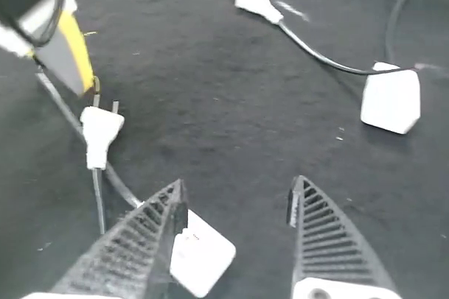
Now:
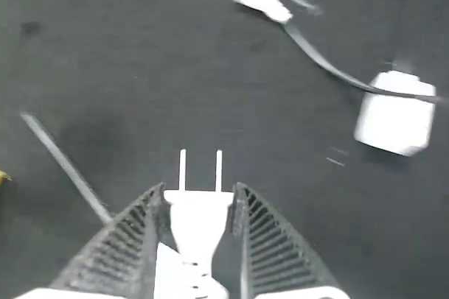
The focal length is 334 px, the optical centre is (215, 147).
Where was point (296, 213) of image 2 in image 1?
hidden
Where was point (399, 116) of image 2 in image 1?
[396, 93]
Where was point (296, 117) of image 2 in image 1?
[297, 98]
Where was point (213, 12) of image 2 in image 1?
[217, 14]
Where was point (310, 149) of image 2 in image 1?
[311, 126]
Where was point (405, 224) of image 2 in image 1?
[414, 200]
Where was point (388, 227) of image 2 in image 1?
[397, 202]
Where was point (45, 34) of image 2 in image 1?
hidden
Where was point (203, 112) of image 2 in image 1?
[205, 89]
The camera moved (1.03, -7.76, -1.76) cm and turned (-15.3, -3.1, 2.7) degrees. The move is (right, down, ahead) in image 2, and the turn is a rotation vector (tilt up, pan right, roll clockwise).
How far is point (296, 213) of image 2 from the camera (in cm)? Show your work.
Match in image 1: hidden, so can't triangulate
Depth by eye ≈ 21.8 cm
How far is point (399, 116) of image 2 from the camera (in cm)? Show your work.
Match in image 1: (396, 93)
Lens distortion: small
With the camera's turn undone = (396, 93) rotated by (15.3, 3.1, -2.7) degrees = (433, -19)
Parallax in y = -19 - 116 = -135 px
Pixels from centre = -19 - 147 = -166 px
Depth = (focal length · move down - pixels from centre · move ahead) / parallax = (334 · (-7.76) - (-166) · (-1.76)) / (-135) = (-2591.84 - 292.16) / (-135) = -2884 / (-135) = 21.4 cm
